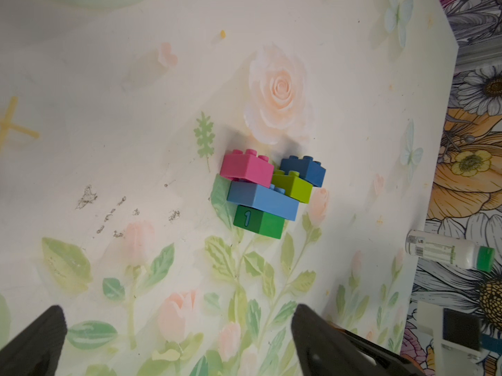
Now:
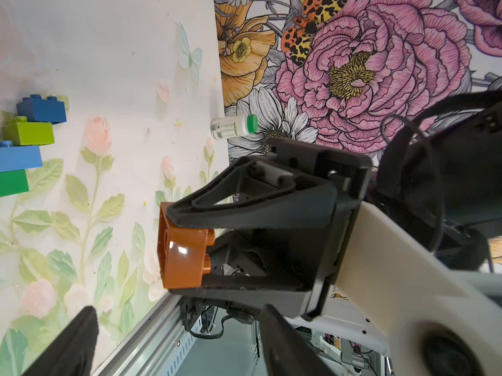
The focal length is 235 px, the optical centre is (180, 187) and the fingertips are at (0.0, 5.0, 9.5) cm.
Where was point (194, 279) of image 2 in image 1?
out of view
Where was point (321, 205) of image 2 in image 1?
out of view
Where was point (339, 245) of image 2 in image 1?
out of view
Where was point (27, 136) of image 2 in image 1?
[296, 190]
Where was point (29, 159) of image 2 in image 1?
[289, 211]
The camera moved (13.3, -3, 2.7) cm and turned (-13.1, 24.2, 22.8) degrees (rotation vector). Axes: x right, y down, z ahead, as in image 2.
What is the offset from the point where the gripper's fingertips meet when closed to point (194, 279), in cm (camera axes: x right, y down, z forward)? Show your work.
In image 1: out of view, so can't triangulate
Depth by eye ≈ 11.7 cm
Right of the camera ≈ 0.7 cm
Down from the camera ≈ 4.3 cm
From the fingertips = (right, down, depth) - fingertips = (0.7, 4.3, 11.7) - (0.0, 5.0, 9.5) = (0.7, -0.7, 2.2) cm
Between the fingers? no
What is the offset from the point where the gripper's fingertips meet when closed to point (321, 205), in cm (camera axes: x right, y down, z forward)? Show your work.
In image 1: out of view, so can't triangulate
Depth by eye ≈ 11.7 cm
Right of the camera = (x - centre x) × depth / focal length = (321 - 180) × 11.7 / 235 = 7.0 cm
Down from the camera = (y - centre y) × depth / focal length = (205 - 187) × 11.7 / 235 = 0.9 cm
From the fingertips = (right, down, depth) - fingertips = (7.0, 0.9, 11.7) - (0.0, 5.0, 9.5) = (7.0, -4.1, 2.2) cm
Between the fingers? no
